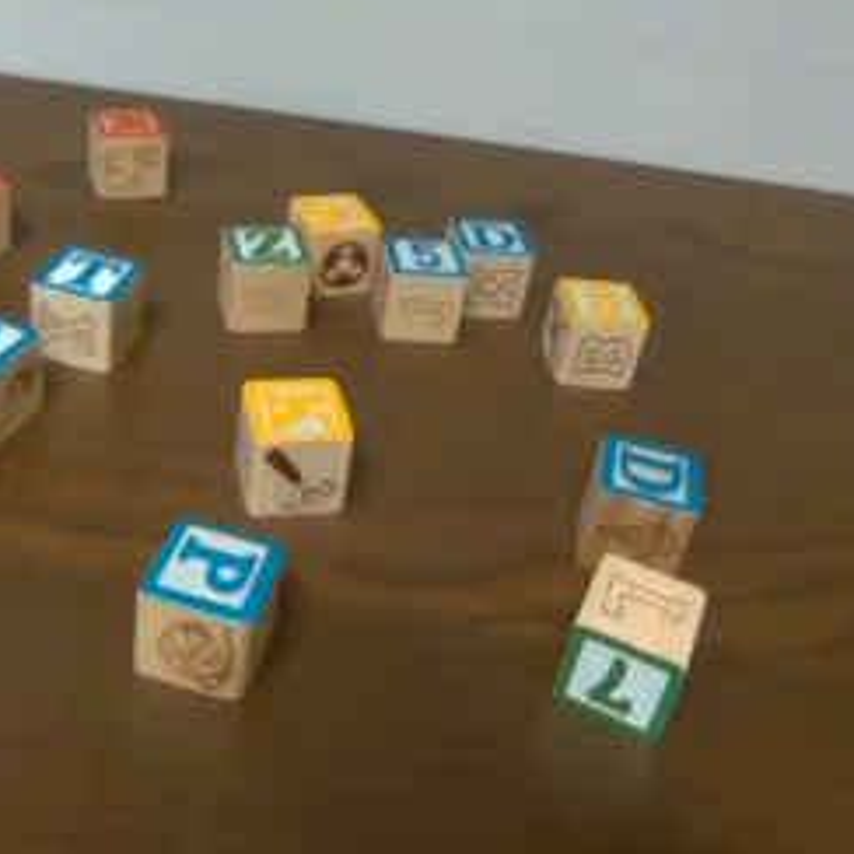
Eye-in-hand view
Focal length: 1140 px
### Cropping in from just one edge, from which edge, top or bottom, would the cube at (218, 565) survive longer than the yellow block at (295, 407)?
Top.

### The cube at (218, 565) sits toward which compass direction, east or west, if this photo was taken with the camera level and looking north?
West.

